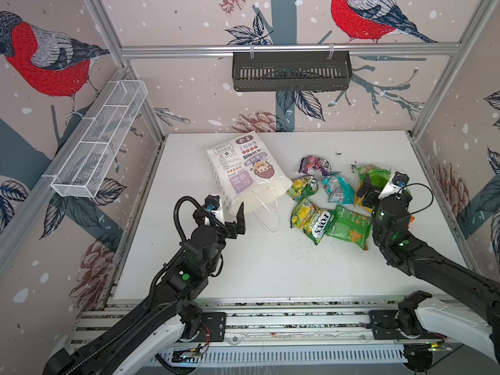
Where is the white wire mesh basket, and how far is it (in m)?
(127, 96), 0.933 m
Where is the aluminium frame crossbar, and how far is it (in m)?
(328, 51), 0.917 m
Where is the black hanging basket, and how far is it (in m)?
(250, 73), 0.950 m
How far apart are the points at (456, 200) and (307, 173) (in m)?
0.559
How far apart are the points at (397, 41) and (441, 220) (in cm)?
65.7
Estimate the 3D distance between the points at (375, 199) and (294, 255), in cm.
32.6
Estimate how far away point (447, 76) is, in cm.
100.7
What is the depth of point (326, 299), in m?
0.811
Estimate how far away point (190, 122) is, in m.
1.222
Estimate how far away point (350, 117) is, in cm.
120.8
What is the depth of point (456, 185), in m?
0.989
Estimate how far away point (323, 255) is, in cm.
88.0
